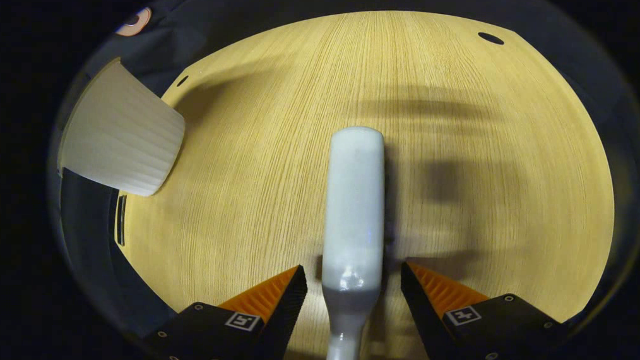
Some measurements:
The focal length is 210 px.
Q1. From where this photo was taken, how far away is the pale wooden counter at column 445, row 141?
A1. About 5.7 in from the camera.

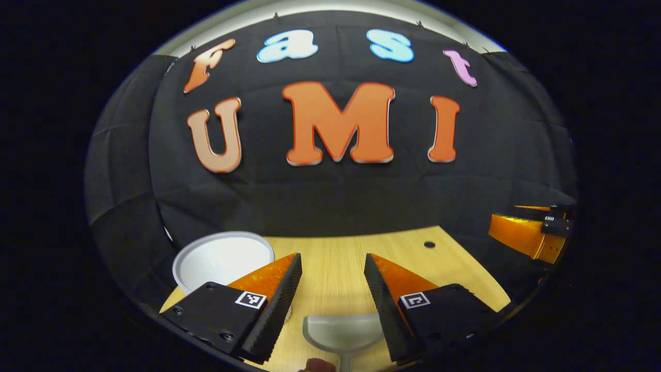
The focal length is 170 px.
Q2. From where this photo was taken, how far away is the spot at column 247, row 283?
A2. About 3.0 in from the camera.

